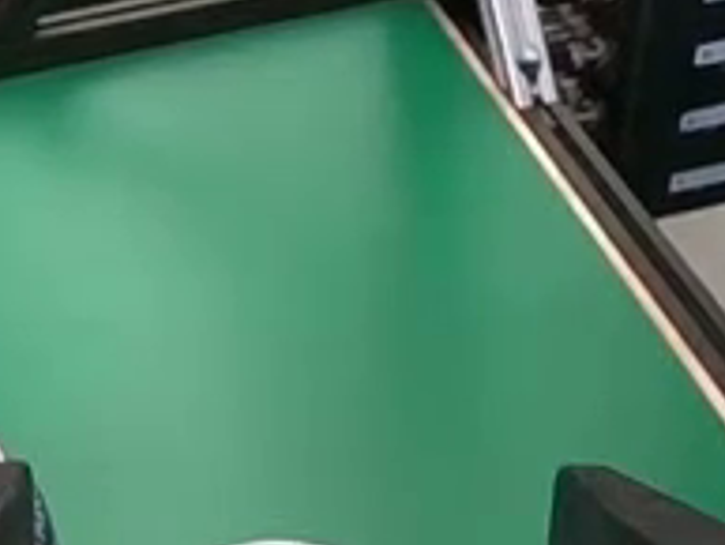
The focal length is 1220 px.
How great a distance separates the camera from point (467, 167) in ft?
1.729

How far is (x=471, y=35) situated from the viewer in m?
0.603

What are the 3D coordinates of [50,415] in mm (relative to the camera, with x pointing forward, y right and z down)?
(424, -112, 51)

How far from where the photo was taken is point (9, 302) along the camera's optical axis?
0.468 m

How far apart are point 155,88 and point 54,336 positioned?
16.7 centimetres

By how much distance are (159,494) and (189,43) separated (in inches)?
10.95

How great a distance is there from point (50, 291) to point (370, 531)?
16.9 centimetres

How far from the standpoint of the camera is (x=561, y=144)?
536 mm

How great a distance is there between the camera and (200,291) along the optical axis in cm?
47.3

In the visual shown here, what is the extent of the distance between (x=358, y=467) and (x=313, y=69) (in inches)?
9.44

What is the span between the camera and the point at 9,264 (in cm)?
48.5

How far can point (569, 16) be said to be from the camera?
2.219 ft

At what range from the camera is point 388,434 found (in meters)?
0.418

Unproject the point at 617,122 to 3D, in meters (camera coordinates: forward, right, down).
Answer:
(0.717, 0.140, -0.085)

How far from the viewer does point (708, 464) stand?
16.11 inches

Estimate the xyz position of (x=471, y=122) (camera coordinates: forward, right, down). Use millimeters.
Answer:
(550, 45, -66)

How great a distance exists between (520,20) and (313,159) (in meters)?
0.115

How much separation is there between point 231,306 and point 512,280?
10.7 cm
